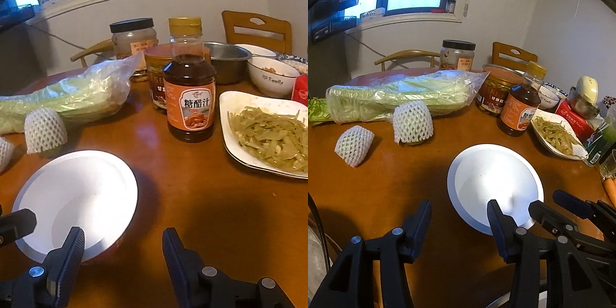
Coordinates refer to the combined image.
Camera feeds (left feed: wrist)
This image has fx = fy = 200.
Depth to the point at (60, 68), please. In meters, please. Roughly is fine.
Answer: Somewhere near 1.20 m.
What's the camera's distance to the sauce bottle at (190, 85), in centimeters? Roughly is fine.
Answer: It's roughly 21 cm from the lens.
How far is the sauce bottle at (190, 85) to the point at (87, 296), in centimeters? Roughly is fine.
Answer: Estimated: 22 cm.
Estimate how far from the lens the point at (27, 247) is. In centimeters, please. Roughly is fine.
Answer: It's 11 cm away.
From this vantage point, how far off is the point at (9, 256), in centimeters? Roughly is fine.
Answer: Estimated at 16 cm.
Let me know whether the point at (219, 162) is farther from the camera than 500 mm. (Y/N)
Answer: N
